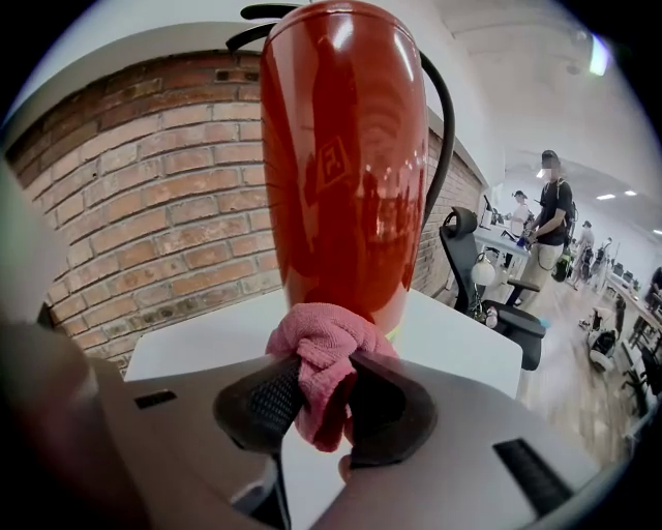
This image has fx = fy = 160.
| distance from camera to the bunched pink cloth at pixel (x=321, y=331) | 10 centimetres |
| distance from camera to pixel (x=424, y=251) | 101 centimetres |
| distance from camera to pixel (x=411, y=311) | 37 centimetres |
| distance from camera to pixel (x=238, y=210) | 35 centimetres |
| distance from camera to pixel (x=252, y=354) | 28 centimetres |
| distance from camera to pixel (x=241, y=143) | 29 centimetres |
